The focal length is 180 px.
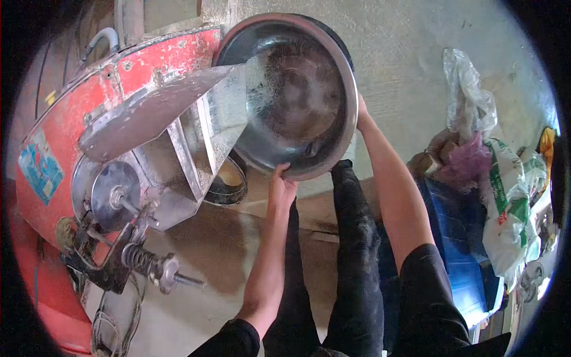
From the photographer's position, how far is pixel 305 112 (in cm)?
48.8

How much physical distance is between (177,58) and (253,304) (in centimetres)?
55.9

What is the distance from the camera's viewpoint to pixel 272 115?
539 millimetres

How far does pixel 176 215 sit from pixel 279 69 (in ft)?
1.45

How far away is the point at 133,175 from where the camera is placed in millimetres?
223

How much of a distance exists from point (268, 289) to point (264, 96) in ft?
1.73

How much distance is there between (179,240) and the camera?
1127 millimetres

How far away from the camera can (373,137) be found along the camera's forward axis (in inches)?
14.60

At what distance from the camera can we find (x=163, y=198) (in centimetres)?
30.3

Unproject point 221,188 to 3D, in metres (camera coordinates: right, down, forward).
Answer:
(-0.380, 0.032, 1.021)

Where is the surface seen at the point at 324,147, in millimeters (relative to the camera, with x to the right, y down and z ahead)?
(100, -92, 468)

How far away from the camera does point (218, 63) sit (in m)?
0.39

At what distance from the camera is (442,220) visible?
18.94 inches

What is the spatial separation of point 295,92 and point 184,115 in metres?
0.30

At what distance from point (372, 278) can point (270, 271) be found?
22.5cm

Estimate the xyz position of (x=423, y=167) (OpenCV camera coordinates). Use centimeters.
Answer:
(65.0, -7.1, 68.7)

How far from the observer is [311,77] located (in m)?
0.41
